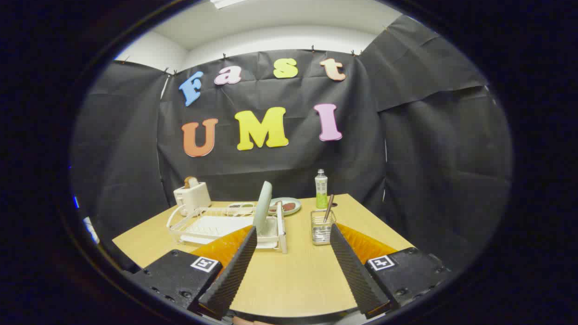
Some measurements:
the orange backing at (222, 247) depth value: 87 millimetres
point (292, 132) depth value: 961 millimetres
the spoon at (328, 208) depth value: 451 millimetres
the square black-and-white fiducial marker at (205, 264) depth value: 55 millimetres
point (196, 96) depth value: 875 millimetres
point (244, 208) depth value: 677 millimetres
